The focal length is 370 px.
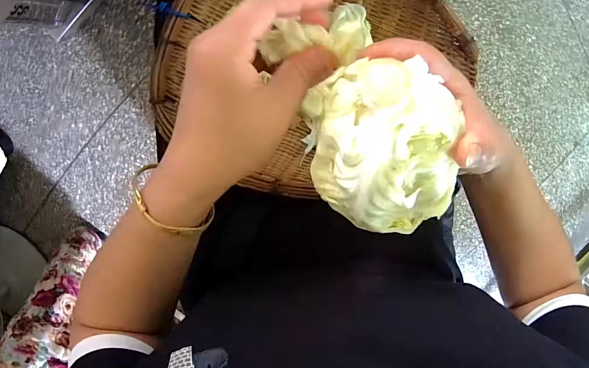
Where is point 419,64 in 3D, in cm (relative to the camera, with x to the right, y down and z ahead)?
(7.1, -6.7, 19.3)

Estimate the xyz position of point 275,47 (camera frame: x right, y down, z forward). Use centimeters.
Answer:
(-1.1, -8.2, 21.2)

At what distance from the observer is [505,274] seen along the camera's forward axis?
0.31 m

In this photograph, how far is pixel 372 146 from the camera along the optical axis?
0.617 ft

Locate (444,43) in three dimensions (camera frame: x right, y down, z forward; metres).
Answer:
(0.156, -0.145, 0.338)

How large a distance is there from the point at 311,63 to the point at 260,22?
43 mm

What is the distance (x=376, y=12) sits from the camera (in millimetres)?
358

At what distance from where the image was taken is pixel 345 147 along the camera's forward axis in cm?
19.6

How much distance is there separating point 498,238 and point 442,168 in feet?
0.52

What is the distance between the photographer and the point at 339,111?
0.658 feet

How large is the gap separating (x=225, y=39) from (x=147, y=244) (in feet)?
0.49

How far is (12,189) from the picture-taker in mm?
829

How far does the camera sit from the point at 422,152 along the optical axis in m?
0.19

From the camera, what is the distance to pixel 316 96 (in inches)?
8.13

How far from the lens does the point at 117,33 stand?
74.4 centimetres
